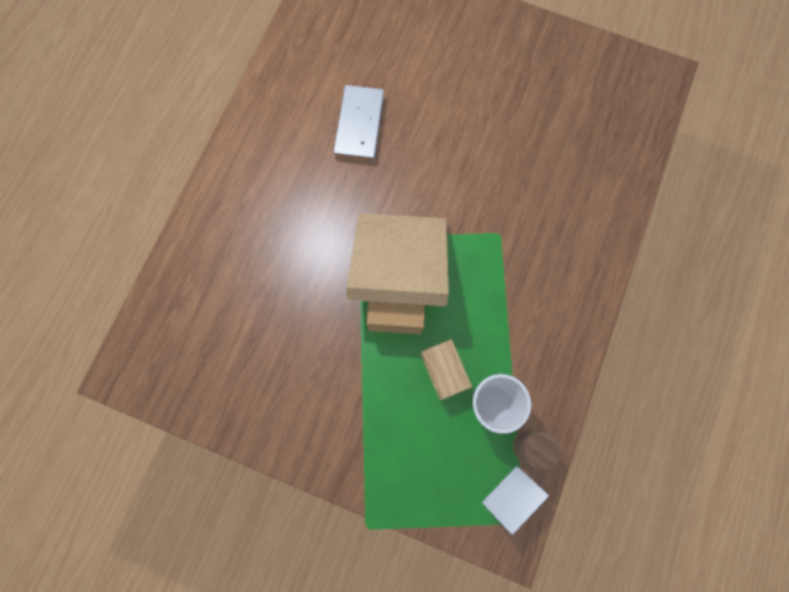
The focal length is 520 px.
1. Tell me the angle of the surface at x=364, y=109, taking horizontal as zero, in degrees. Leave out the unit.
0
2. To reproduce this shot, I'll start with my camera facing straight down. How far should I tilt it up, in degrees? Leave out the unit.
12
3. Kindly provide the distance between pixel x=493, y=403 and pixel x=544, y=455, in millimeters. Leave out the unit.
119
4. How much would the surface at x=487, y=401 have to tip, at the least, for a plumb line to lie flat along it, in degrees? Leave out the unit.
90
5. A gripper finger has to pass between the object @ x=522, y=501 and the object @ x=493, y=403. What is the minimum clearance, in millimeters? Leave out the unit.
74
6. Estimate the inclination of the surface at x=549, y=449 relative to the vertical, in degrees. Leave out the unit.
90
